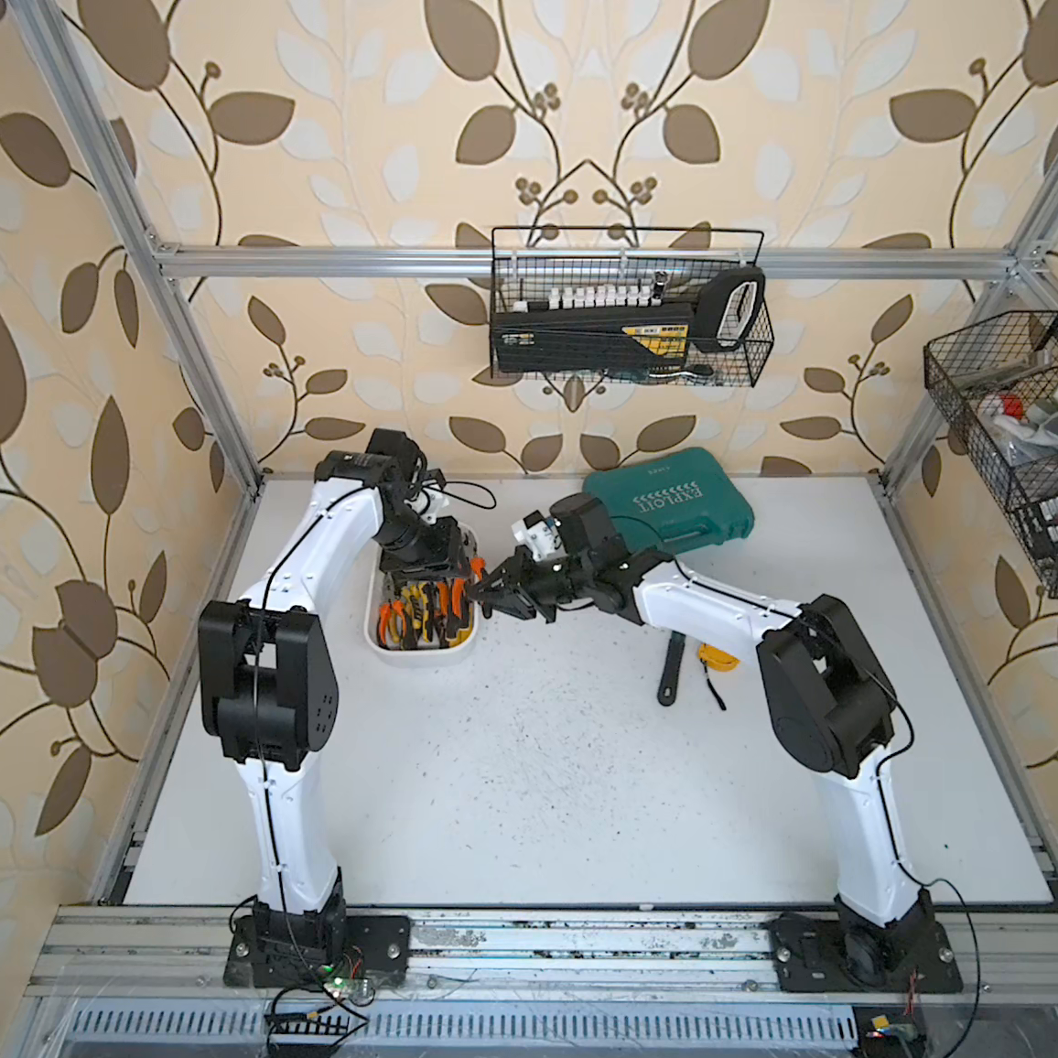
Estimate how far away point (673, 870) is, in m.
0.82
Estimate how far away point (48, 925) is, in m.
0.78
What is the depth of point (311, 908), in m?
0.64
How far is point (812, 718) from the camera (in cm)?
54.9
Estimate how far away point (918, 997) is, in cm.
72.5
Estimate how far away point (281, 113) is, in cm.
81.4
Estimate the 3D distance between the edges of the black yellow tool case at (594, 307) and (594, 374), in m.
0.09
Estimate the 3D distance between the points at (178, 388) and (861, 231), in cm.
103.4
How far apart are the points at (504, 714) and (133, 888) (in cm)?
49.3
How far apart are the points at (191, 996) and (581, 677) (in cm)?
58.9
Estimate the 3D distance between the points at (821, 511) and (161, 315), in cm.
110.1
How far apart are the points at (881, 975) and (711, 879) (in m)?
0.20
